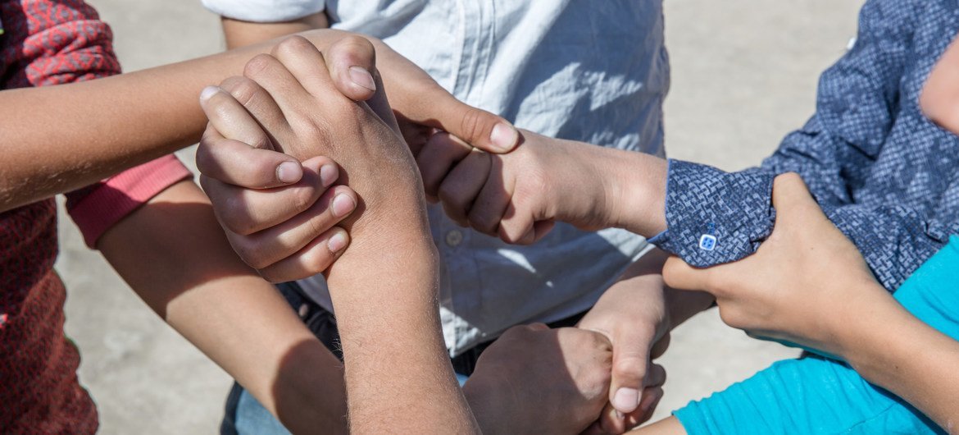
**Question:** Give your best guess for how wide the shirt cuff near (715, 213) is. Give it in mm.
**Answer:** 62

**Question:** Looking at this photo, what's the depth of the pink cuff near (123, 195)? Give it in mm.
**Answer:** 906

